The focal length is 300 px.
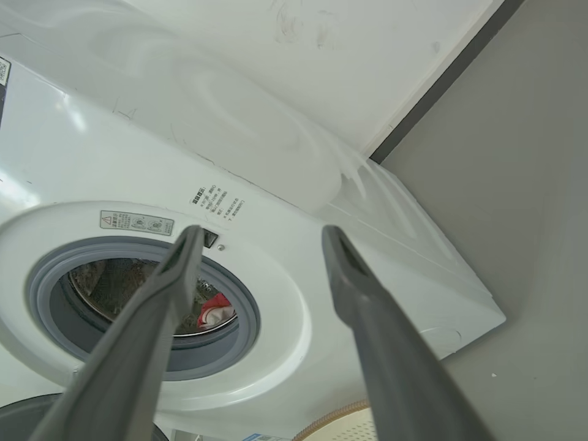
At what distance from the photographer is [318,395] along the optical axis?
577mm

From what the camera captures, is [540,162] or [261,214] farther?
[540,162]

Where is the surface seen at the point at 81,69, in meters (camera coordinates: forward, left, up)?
(0.255, 0.197, 0.141)

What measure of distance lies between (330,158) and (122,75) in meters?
0.375

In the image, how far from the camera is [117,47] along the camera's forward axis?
343mm

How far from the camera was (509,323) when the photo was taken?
510mm

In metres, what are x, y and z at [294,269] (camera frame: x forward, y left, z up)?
(0.368, 0.001, -0.058)

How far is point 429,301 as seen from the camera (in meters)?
0.437

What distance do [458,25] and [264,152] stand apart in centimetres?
70.3

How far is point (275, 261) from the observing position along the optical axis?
1.172ft

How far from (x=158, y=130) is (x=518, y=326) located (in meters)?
0.578

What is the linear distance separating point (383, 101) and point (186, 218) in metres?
0.727

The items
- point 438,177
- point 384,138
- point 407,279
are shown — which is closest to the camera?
point 407,279

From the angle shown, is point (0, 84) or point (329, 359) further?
point (329, 359)

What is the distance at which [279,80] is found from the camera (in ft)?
2.615

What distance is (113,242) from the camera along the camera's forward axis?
0.341m

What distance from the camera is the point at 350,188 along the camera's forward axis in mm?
498

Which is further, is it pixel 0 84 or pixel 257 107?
pixel 257 107

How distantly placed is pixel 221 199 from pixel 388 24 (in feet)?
2.323

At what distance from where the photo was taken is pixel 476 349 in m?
0.532

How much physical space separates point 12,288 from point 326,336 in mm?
453

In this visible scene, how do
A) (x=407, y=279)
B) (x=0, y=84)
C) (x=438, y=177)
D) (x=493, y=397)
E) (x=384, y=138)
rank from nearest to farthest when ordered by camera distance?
(x=0, y=84)
(x=407, y=279)
(x=493, y=397)
(x=438, y=177)
(x=384, y=138)

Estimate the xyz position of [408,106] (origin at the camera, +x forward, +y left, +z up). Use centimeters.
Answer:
(87.6, -31.5, 31.7)
